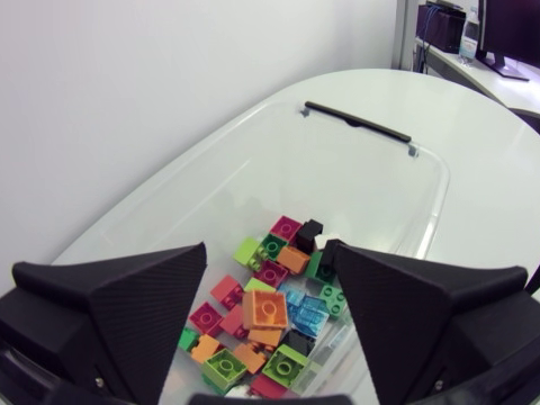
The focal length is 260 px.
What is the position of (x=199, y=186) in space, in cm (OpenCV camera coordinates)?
(-6.1, -1.4, 21.4)

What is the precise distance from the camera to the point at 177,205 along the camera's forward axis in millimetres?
202

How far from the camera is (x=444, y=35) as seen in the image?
30.33 inches

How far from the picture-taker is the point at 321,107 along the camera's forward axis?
22.2 cm

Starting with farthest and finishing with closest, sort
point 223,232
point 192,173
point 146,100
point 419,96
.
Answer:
point 419,96 → point 146,100 → point 223,232 → point 192,173

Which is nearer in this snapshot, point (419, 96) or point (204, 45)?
point (204, 45)

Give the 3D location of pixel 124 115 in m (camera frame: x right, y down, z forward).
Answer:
(-0.254, -0.147, 0.373)

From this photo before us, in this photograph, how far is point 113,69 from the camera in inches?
12.32

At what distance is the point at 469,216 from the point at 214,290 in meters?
0.40

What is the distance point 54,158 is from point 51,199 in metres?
0.08

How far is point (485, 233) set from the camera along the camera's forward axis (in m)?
0.30

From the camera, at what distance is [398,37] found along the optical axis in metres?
0.62

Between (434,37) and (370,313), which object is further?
(434,37)

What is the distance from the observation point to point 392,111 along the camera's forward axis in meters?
0.53

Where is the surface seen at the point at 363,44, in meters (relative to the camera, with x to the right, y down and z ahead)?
(0.402, -0.663, 0.878)

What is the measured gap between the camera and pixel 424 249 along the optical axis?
0.13 metres

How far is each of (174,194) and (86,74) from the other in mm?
293

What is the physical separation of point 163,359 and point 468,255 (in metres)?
0.39

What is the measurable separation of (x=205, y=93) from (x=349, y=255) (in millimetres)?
491

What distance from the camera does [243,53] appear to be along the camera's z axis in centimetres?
49.9

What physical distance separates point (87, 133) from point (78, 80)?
9.2 cm

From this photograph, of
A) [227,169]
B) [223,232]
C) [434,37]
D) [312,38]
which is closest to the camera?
[227,169]

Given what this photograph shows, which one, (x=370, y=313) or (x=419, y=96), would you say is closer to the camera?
(x=370, y=313)
